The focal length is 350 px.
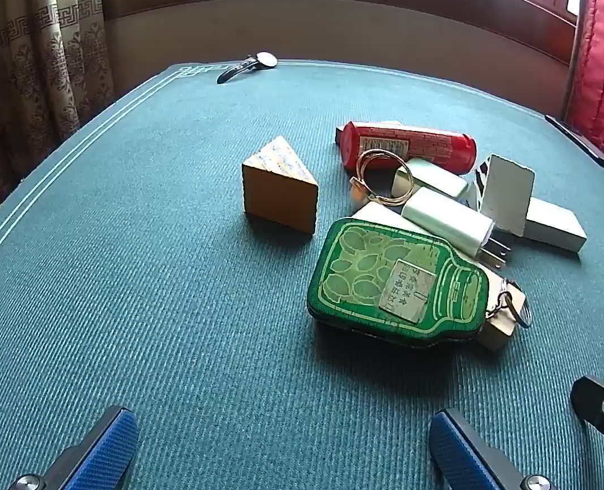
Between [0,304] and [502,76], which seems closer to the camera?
[0,304]

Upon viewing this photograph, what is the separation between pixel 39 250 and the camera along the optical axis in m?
0.162

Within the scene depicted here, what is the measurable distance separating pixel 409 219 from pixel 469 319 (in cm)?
6.8

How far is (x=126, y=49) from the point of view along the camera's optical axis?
632mm

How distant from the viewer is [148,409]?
0.102 metres

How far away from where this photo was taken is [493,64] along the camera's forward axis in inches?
23.72

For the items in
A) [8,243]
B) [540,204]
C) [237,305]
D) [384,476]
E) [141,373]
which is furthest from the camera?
[540,204]

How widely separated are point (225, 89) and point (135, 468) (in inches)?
15.32

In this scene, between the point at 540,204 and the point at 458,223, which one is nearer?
the point at 458,223

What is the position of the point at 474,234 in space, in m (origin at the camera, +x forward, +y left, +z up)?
(0.148, -0.081, 0.008)

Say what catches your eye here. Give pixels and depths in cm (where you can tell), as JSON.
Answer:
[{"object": "gold ring", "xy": [386, 175]}, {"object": "red can", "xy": [408, 144], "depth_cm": 20.4}, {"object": "wooden wedge", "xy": [282, 186], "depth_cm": 16.4}, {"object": "green bottle-shaped tin", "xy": [394, 281], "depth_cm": 11.9}, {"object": "white charger plug", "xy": [450, 219], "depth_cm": 15.6}, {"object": "green table cloth", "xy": [169, 349], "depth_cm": 12.1}]

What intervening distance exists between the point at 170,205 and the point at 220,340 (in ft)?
0.328

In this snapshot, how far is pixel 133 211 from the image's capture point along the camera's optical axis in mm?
188

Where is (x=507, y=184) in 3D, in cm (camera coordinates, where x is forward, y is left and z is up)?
(17.0, -11.5, 3.9)

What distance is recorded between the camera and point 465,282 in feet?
0.373

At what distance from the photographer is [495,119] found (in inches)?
14.91

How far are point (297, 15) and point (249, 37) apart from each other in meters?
0.107

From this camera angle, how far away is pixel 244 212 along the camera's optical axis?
0.186m
